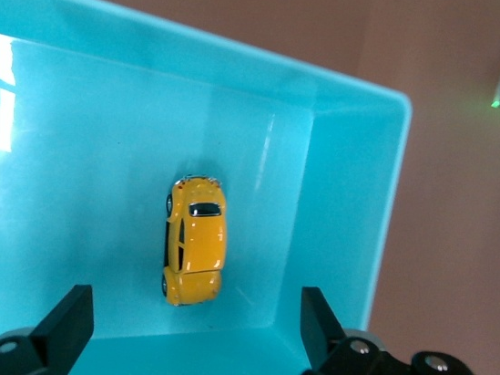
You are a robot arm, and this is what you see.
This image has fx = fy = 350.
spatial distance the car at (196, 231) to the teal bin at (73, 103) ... 0.120m
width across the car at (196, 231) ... 0.045m
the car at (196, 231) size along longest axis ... 0.093m
